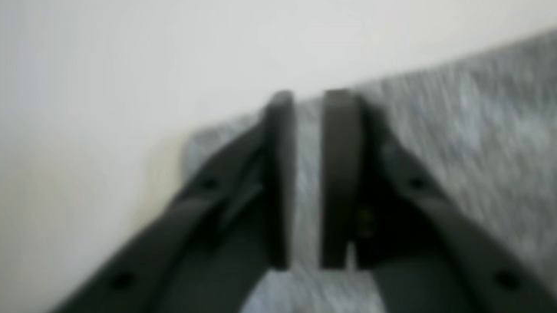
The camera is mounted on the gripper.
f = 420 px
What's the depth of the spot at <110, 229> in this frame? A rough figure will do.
I'd say 0.23 meters.
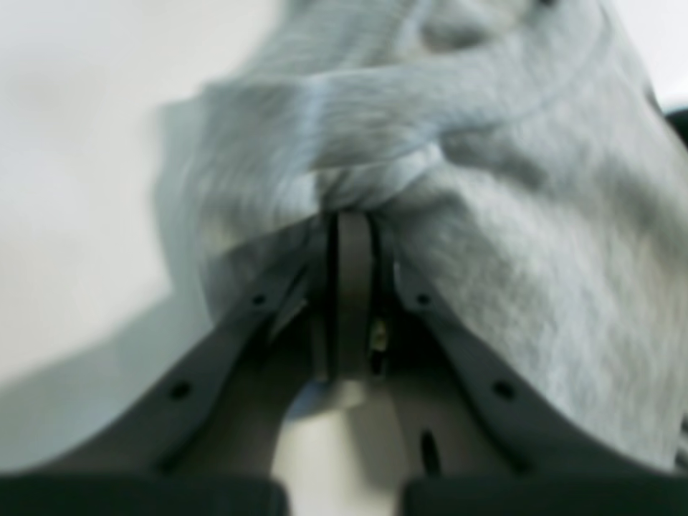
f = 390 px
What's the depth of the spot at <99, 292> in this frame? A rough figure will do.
I'd say 0.09 meters.
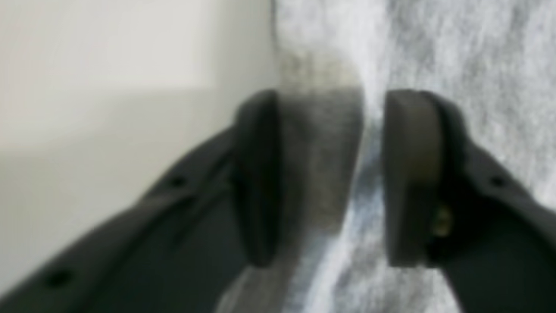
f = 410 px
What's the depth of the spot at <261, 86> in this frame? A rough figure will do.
I'd say 0.12 meters.
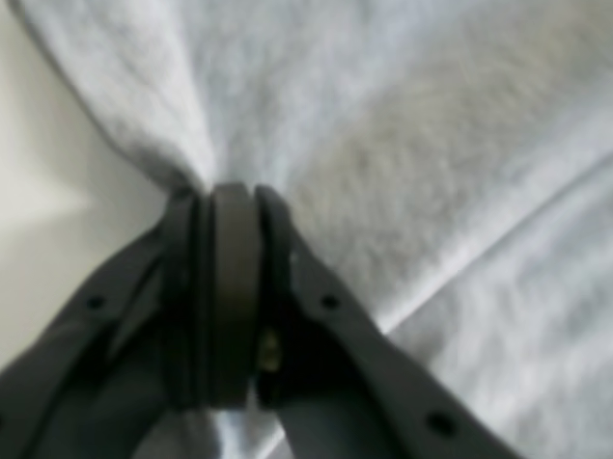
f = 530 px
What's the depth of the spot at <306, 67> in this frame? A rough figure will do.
I'd say 0.14 meters.
